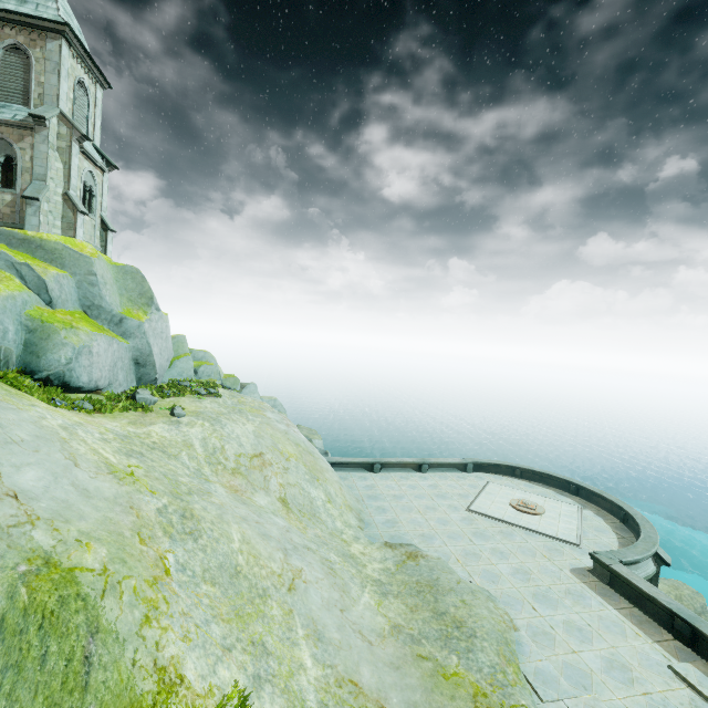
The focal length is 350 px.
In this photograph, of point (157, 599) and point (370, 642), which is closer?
point (157, 599)

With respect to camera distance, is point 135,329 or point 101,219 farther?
point 101,219

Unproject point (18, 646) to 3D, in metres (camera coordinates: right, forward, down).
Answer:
(-4.98, 5.25, 4.34)

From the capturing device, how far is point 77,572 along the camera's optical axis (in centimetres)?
616

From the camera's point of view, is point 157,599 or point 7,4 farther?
point 7,4

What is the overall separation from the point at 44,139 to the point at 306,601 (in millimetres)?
28882

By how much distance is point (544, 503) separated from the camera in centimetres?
2242

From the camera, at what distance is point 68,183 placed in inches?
886

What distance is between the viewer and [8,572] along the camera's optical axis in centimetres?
555

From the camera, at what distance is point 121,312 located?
18.5 meters

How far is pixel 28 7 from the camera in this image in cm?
2191

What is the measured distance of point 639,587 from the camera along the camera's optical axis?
44.8 feet

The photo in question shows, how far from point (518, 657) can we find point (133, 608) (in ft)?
36.5

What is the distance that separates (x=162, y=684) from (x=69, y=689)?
1420 mm

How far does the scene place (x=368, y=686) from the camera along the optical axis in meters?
8.86

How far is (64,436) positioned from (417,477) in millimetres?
21308

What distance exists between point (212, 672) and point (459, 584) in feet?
32.2

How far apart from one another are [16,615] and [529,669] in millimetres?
12713

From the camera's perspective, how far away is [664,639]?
40.2 feet

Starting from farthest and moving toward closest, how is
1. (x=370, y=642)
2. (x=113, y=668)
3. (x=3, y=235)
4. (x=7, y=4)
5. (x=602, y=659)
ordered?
(x=7, y=4) > (x=3, y=235) > (x=602, y=659) > (x=370, y=642) > (x=113, y=668)

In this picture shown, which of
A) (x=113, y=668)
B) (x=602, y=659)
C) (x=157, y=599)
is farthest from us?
(x=602, y=659)

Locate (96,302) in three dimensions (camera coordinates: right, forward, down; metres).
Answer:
(-12.86, 17.70, -2.57)

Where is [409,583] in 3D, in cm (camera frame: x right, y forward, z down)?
(212, 1346, 873)
